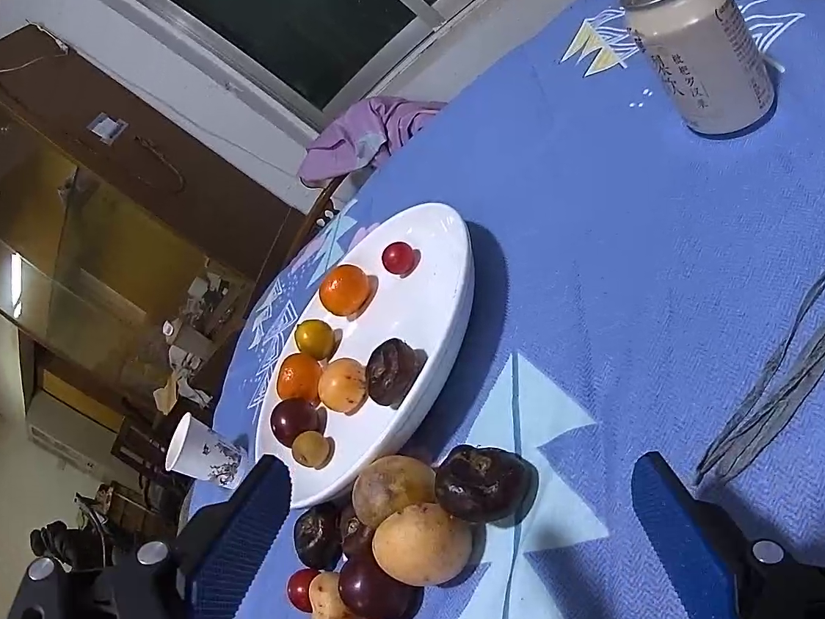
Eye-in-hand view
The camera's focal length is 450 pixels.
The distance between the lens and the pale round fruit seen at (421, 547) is 18 cm.
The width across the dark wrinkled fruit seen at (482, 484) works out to 4 cm.
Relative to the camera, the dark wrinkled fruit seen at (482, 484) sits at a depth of 18 cm.
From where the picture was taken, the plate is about 33 cm away.
